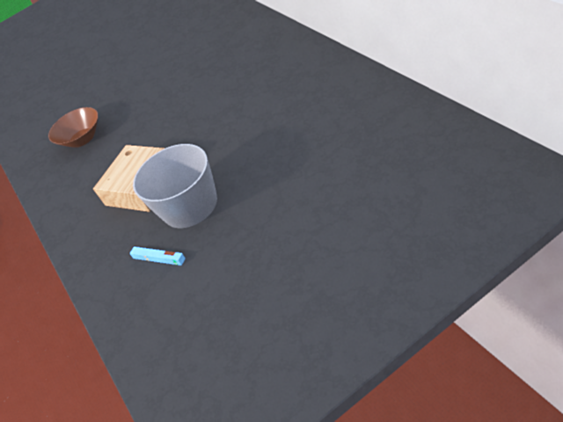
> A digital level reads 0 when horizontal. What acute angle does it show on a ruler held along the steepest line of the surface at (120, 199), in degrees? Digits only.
90
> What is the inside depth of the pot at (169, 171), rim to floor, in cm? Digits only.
8.8
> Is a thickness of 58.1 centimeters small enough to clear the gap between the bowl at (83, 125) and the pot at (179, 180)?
no
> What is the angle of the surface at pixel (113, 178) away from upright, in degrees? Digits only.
90
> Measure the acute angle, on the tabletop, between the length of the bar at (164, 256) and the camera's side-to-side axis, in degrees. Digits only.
21
